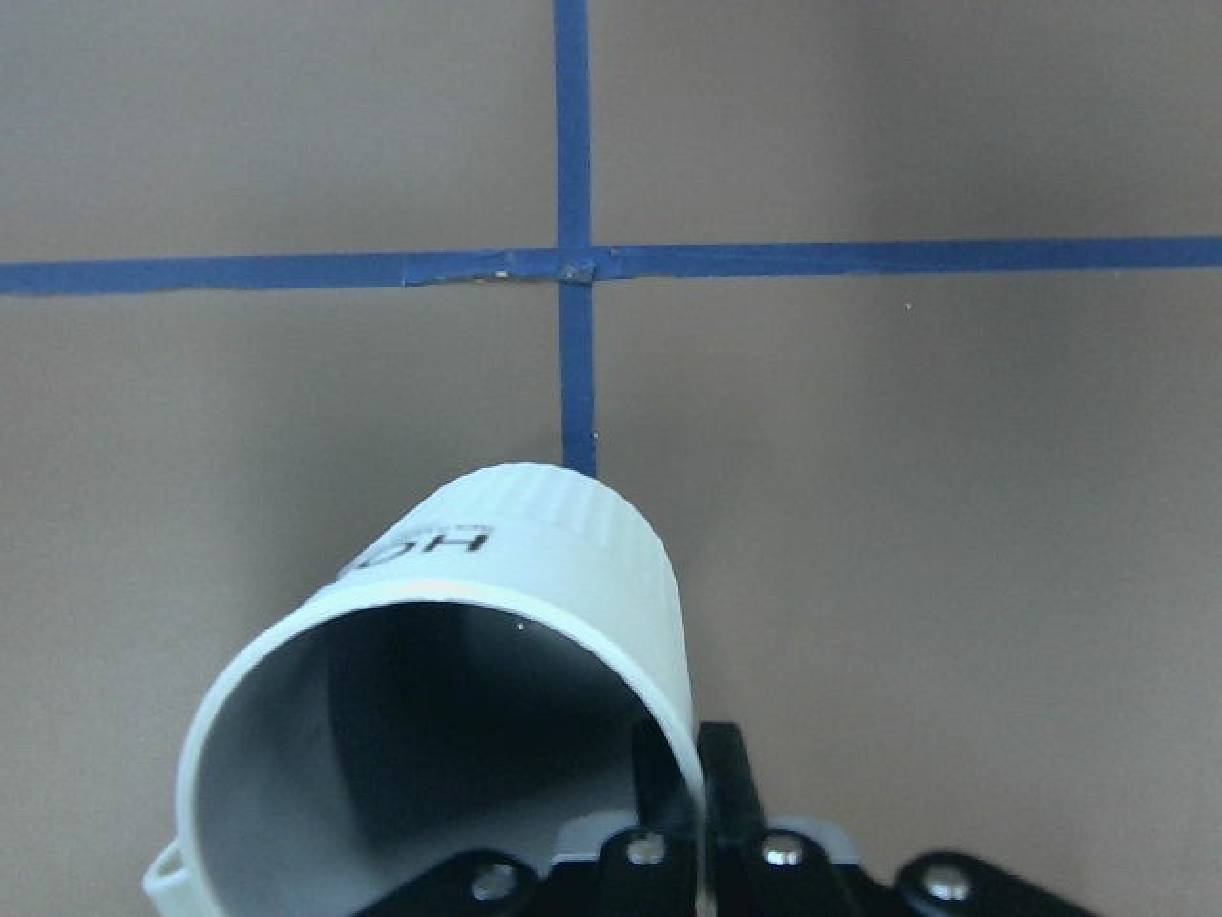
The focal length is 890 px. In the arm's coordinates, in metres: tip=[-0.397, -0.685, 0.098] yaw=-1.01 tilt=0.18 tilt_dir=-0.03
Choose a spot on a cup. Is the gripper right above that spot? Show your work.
Cup: at (451, 698)
Spot straight below the gripper: (639, 693)
Error right in the image ~ -0.049 m
Error up in the image ~ 0.001 m
Image right, in the arm's axes = (cos(yaw), sin(yaw)) = (cos(-1.01), sin(-1.01)) = (0.532, -0.847)
Image up, in the arm's axes = (-sin(yaw), cos(yaw)) = (0.847, 0.532)
Move = error right * image right + error up * image up = -0.049 * (0.532, -0.847) + 0.001 * (0.847, 0.532) = (-0.025, 0.042) m
Goal = tip + move = (-0.397, -0.685) + (-0.025, 0.042) = (-0.422, -0.643) m
Length of the move = sqrt((-0.025)**2 + 0.042**2) = 0.049 m
Lined up (within 0.02 m)? 0.049 >= 0.02, so no
